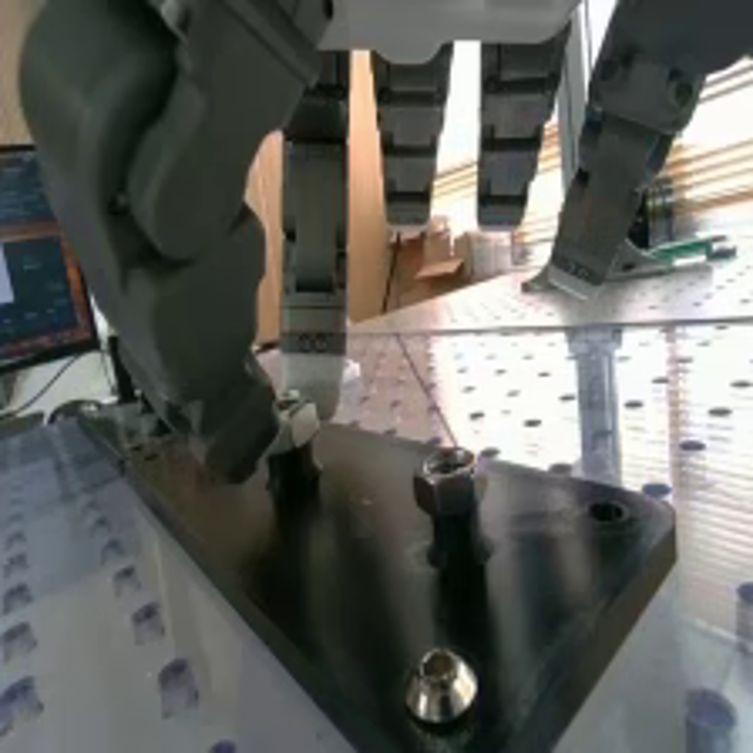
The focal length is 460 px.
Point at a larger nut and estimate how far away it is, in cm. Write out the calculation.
Location: (445, 485)
Edges: (415, 482), (472, 482)
Apparent span = 472 - 415 = 57 px
True span ≈ 1.1 cm
Distance = focal length × true span / apparent span = 460 × 1.1 / 57 = 8.9 cm
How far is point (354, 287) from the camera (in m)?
3.22
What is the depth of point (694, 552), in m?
0.09
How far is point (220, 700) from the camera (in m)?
0.08
